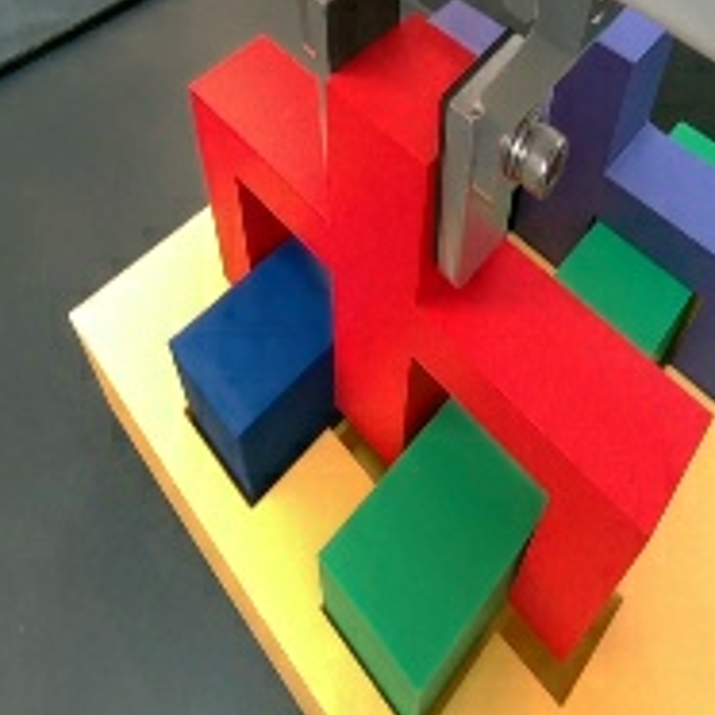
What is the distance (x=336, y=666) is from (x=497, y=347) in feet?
0.275

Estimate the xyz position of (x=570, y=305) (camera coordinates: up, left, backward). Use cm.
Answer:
(1.0, -5.2, -14.5)

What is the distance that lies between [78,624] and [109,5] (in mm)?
328

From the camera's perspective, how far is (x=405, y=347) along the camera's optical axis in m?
0.158

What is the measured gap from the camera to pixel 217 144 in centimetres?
18.7

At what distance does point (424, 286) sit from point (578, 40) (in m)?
0.056

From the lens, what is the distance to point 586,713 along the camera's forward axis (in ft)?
0.539

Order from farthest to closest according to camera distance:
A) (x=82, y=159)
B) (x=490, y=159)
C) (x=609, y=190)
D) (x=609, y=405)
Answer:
(x=82, y=159) > (x=609, y=190) > (x=609, y=405) > (x=490, y=159)

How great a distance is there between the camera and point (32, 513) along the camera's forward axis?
0.836 feet

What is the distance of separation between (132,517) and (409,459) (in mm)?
140

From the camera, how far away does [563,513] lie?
0.457 feet

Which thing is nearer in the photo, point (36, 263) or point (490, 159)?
point (490, 159)

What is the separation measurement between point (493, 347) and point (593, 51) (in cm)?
9.4

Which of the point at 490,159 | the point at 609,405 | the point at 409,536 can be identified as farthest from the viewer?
the point at 409,536

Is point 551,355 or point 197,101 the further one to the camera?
point 197,101

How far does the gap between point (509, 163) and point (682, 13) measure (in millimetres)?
46

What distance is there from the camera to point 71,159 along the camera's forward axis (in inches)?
13.97

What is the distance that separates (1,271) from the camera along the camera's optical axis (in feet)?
1.036

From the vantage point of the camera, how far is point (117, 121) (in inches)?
14.59

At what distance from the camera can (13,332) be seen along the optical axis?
298mm

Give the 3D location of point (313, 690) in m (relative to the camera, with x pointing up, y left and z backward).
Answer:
(-0.069, 0.012, -0.170)

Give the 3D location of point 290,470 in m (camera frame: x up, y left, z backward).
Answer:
(-0.028, 0.022, -0.201)

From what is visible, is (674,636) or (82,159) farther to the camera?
(82,159)
